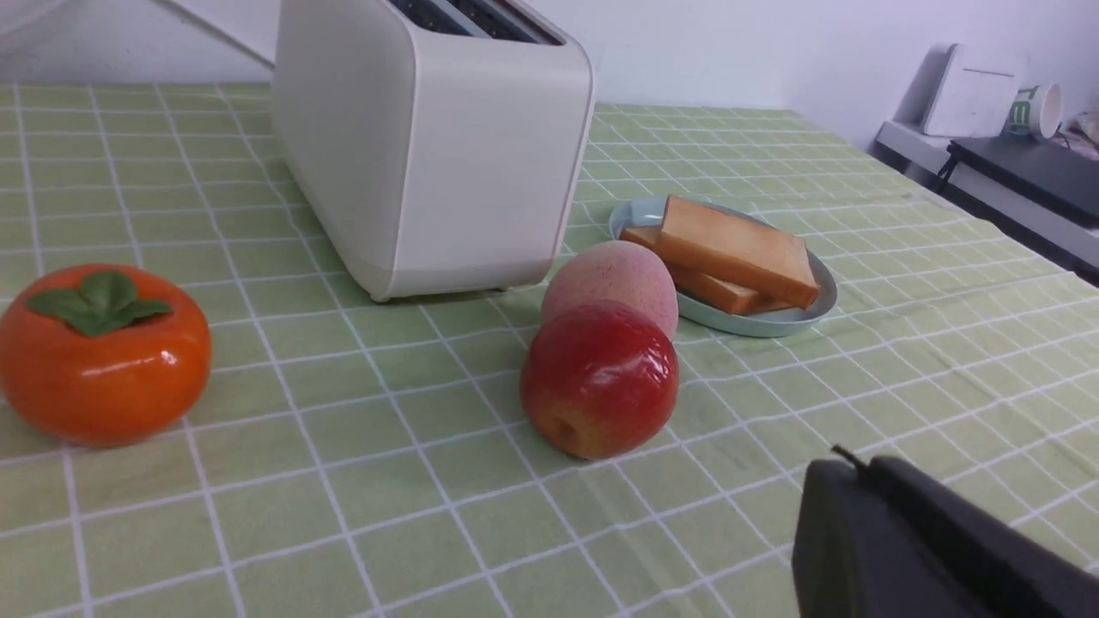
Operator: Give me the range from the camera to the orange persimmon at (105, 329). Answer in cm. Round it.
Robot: 31
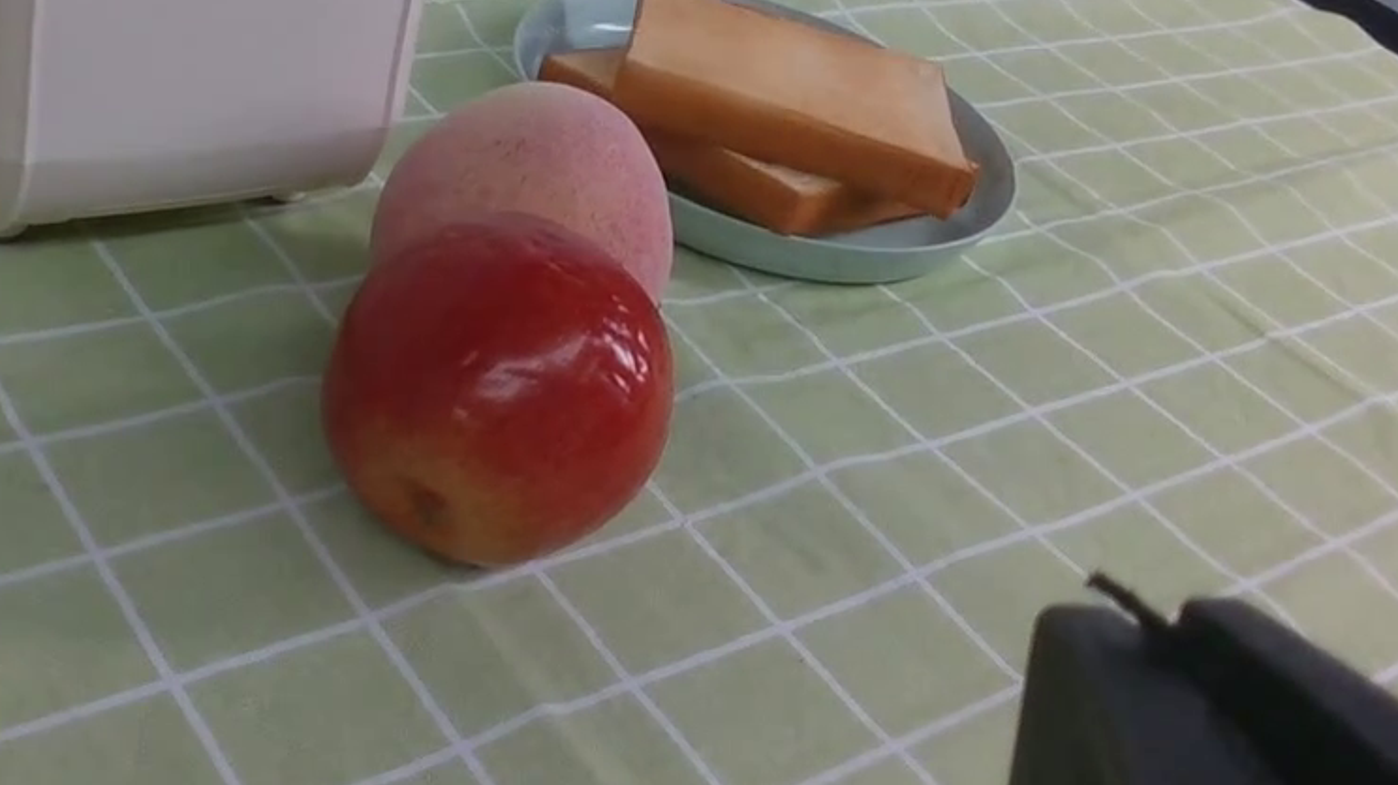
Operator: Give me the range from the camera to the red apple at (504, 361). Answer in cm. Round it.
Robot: 35
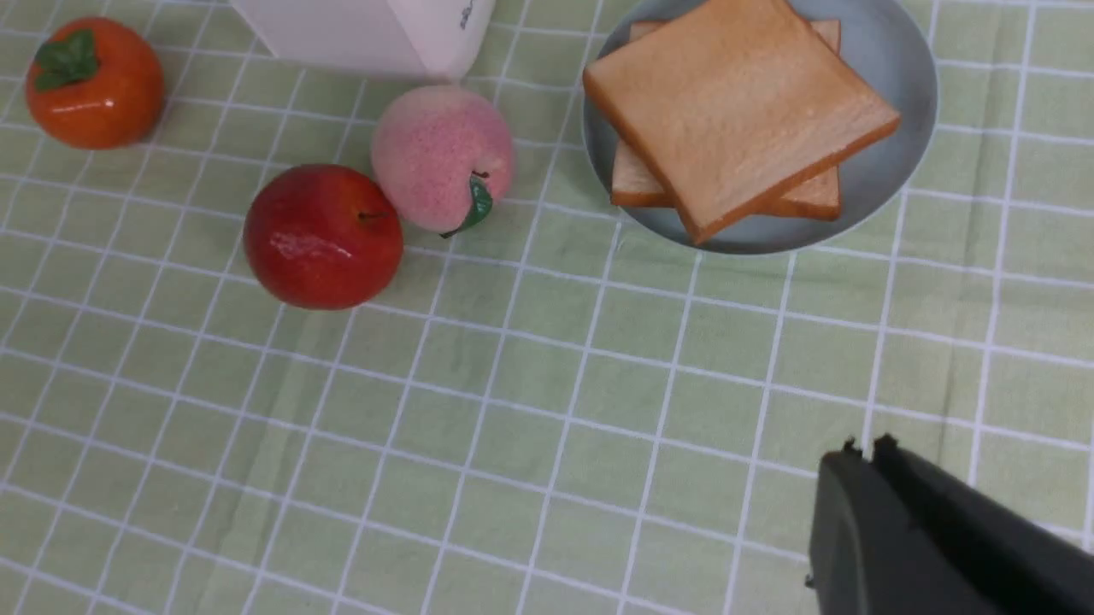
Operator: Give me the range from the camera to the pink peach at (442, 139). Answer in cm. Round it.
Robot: 40
